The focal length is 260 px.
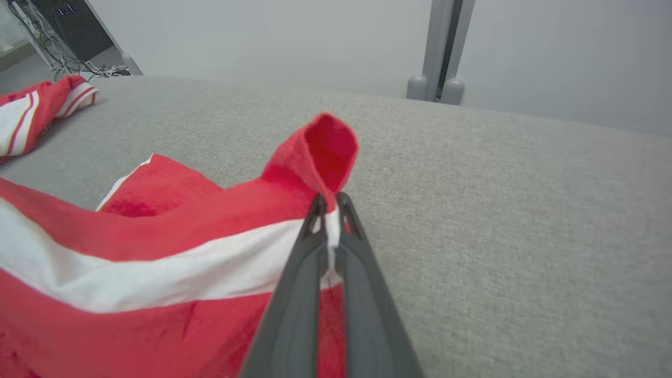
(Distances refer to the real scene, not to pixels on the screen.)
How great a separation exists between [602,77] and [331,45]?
479 mm

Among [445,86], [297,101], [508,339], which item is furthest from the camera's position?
[445,86]

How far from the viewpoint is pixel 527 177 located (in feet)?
0.60

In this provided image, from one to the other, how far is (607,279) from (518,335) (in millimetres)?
65

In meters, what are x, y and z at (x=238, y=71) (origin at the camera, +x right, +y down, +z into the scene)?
(-0.263, -0.316, 0.704)

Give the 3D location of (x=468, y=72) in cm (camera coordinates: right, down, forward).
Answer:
(25.2, -21.2, 47.4)

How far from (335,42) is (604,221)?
0.52 metres

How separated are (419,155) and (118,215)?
0.737 feet

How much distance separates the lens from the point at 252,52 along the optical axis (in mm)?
637

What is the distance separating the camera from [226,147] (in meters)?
0.24

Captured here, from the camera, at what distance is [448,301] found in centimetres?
13.6

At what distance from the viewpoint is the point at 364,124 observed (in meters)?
0.24

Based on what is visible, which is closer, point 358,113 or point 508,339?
point 508,339

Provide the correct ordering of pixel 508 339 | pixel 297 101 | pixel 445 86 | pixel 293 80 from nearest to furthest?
pixel 508 339
pixel 297 101
pixel 445 86
pixel 293 80

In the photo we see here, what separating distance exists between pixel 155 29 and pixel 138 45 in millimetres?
142

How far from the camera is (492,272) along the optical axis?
0.469 ft

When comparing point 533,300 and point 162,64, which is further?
point 162,64

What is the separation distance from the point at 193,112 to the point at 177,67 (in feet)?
2.18

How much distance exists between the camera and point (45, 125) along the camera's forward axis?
1.010 feet

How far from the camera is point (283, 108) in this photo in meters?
0.28

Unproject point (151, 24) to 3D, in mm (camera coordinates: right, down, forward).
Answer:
(-516, -455, 705)

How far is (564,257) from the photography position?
0.473 feet

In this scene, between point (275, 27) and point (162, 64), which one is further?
point (162, 64)
